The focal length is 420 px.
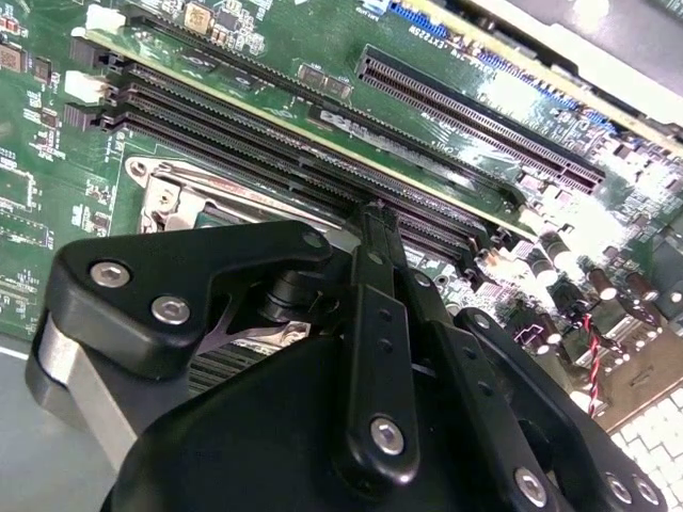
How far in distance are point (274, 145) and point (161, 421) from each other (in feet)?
0.340

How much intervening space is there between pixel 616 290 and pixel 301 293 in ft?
0.458

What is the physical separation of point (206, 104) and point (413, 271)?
0.087 m

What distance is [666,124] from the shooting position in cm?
7.2

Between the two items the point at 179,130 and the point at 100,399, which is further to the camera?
the point at 179,130

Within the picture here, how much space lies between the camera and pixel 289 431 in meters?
0.066

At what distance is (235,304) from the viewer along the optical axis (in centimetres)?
10.1

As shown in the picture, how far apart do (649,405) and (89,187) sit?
0.759 ft

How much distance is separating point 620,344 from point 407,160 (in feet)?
0.404

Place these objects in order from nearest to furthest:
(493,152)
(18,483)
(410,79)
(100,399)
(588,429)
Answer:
(100,399) → (588,429) → (410,79) → (493,152) → (18,483)

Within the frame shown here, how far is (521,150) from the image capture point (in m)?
0.137

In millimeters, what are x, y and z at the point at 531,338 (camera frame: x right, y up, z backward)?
(80, -36, -175)

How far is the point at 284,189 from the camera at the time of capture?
0.498 ft

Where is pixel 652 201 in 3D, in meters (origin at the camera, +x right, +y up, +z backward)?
(0.115, 0.019, -0.154)

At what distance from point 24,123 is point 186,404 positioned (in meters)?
0.138

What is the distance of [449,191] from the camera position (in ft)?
0.444

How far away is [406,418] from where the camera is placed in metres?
0.069

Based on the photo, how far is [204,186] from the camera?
154 millimetres

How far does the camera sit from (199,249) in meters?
0.091

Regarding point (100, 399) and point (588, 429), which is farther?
point (588, 429)

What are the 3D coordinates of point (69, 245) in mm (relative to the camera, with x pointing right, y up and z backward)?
(-48, 1, -74)

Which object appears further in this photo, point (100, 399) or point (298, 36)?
point (298, 36)

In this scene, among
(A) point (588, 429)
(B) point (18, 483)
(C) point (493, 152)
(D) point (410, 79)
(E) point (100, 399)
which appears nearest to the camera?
(E) point (100, 399)
